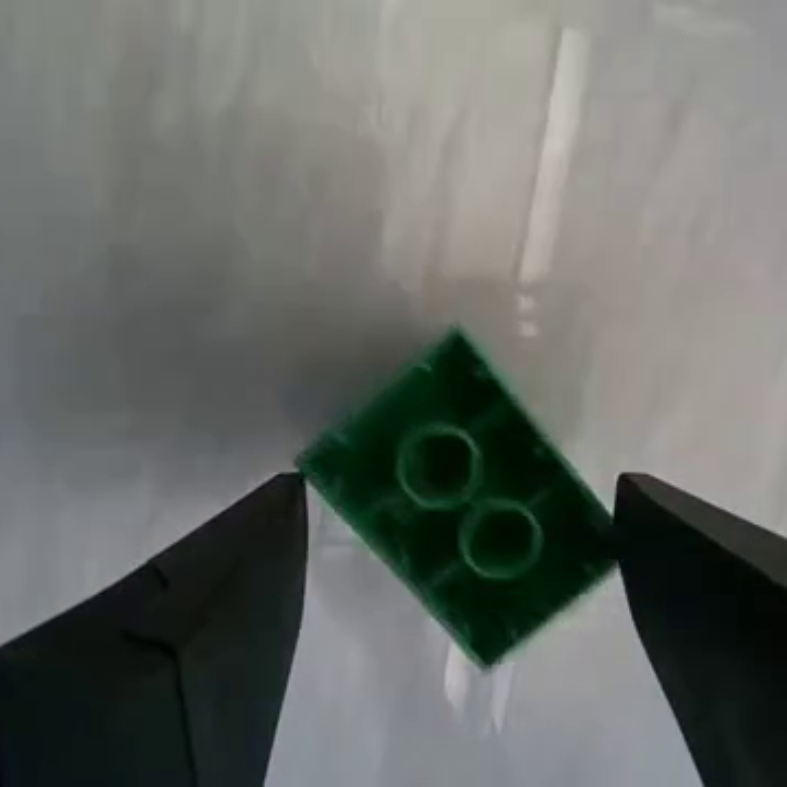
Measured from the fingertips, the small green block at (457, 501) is 5 mm away.
